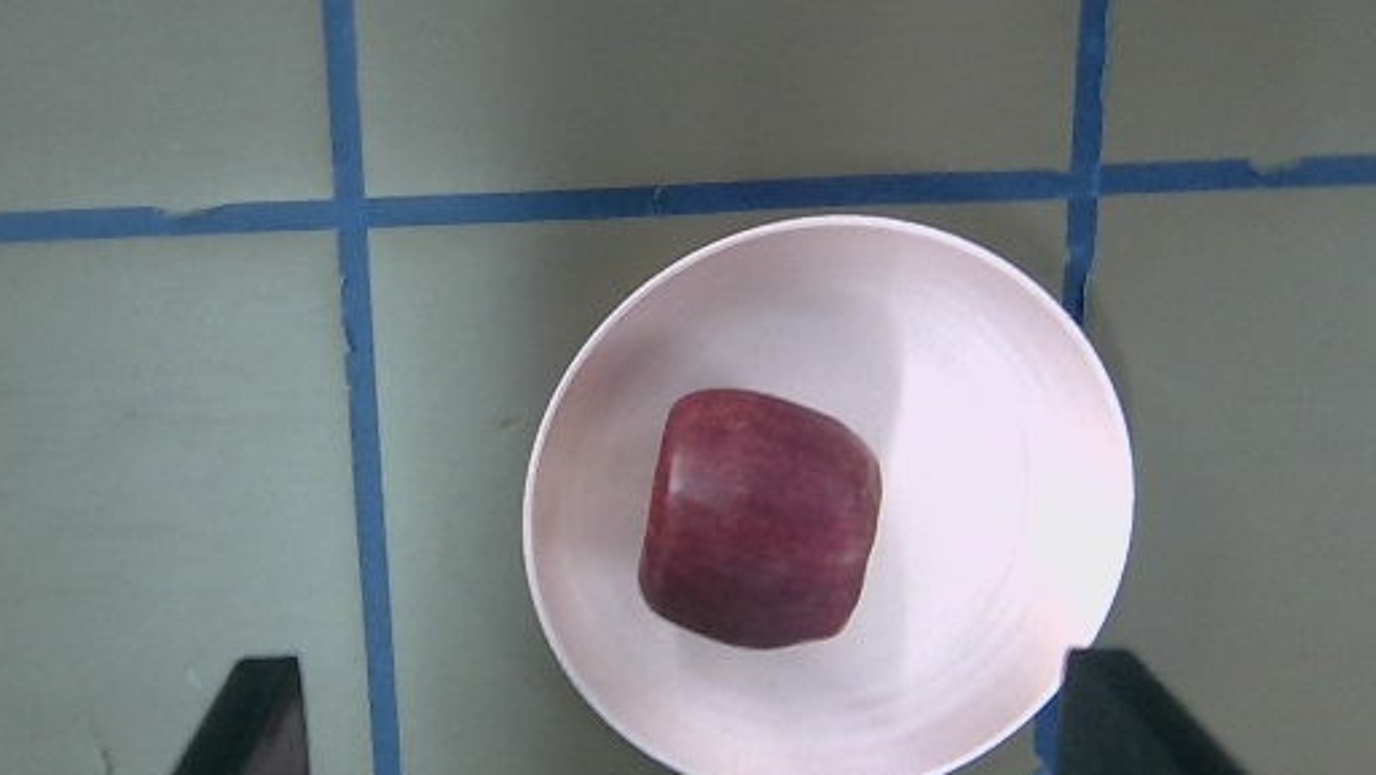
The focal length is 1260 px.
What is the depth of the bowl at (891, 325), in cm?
41.0
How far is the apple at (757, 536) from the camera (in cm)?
37.3
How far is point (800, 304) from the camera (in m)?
0.411
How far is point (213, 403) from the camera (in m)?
0.428
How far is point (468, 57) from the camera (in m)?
0.402
